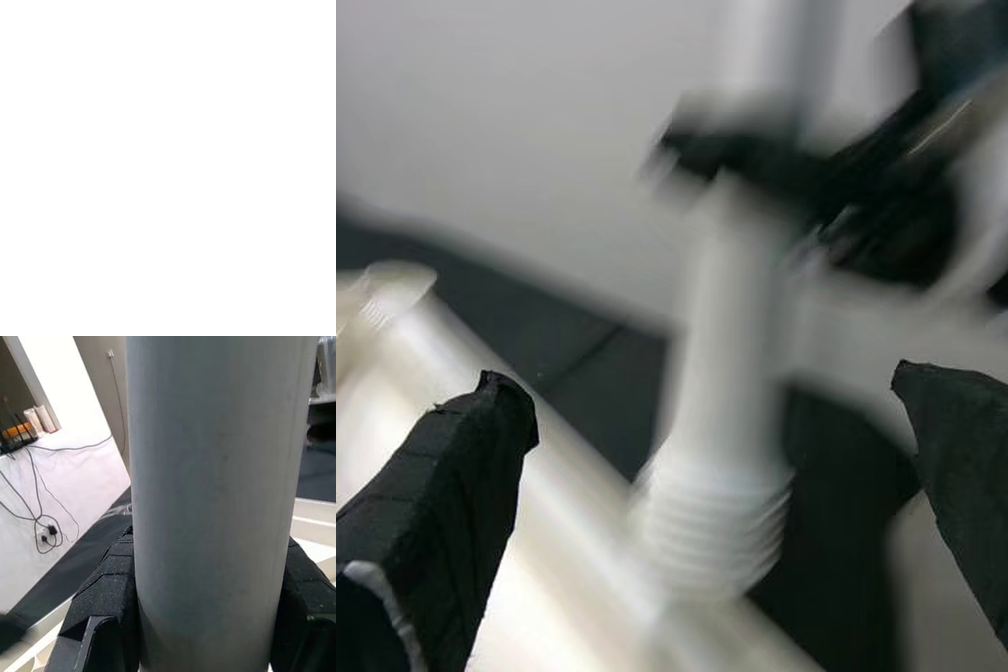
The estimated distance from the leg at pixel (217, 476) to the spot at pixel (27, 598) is 560 millimetres.
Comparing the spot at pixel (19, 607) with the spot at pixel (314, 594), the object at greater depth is the spot at pixel (19, 607).
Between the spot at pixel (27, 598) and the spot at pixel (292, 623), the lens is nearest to the spot at pixel (292, 623).
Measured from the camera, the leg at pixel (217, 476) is 53 millimetres away.
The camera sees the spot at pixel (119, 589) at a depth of 65 millimetres.
